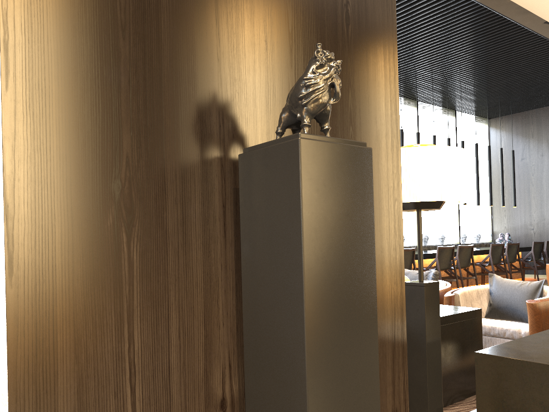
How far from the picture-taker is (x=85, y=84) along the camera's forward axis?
109 cm

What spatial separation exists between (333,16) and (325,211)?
78cm

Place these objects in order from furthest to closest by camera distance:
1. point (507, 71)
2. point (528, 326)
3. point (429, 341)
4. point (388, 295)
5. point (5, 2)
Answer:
1. point (507, 71)
2. point (528, 326)
3. point (429, 341)
4. point (388, 295)
5. point (5, 2)

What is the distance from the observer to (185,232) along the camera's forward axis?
1.21m

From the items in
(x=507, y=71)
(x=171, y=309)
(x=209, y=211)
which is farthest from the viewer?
(x=507, y=71)

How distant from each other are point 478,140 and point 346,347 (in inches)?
493

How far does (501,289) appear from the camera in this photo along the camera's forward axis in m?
3.64

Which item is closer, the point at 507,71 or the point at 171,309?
the point at 171,309

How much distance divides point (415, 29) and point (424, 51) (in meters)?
0.93

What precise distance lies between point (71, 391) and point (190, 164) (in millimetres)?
583

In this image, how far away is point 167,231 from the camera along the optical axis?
1.18 m

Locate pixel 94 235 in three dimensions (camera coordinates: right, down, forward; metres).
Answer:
(-0.39, 0.06, 1.07)

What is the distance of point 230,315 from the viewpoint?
4.18 feet

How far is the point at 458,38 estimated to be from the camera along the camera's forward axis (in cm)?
753

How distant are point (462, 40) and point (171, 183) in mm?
7605

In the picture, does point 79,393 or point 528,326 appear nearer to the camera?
point 79,393

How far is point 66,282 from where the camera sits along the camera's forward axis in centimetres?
103

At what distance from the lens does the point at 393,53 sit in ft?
5.82

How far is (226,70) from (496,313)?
3.13 m

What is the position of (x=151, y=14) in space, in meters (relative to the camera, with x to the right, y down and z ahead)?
(-0.29, -0.46, 1.20)

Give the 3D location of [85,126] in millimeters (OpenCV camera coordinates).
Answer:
(-412, -173, 1084)

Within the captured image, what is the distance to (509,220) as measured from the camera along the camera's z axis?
1220cm

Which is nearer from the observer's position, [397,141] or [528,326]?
[397,141]
